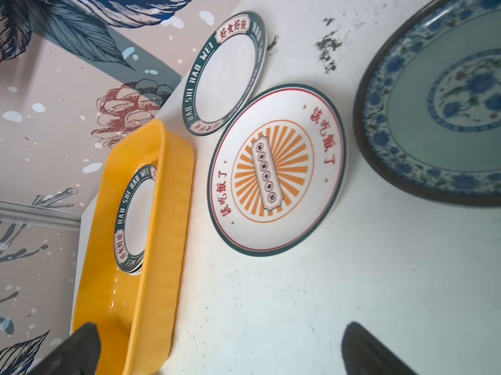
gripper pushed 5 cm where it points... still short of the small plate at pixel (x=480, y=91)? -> yes
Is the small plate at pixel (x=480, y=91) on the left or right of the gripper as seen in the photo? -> That's right.
